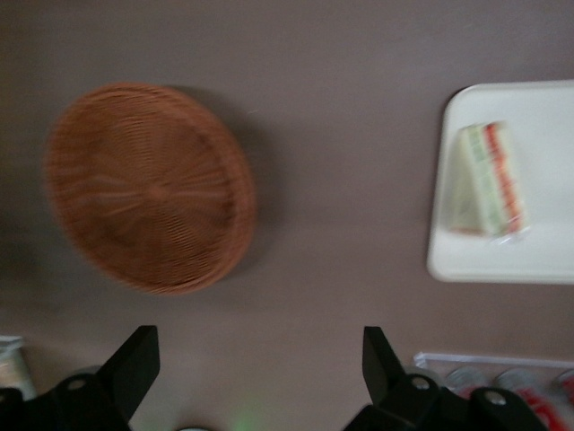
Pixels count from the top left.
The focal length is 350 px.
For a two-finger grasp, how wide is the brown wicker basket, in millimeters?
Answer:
288 mm.
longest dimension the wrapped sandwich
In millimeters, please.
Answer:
139 mm.
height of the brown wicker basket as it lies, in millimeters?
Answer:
55 mm.
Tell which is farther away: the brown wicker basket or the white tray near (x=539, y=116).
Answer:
The brown wicker basket.
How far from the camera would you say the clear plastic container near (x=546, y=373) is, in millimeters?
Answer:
543 mm.
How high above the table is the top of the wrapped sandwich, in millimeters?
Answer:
76 mm.
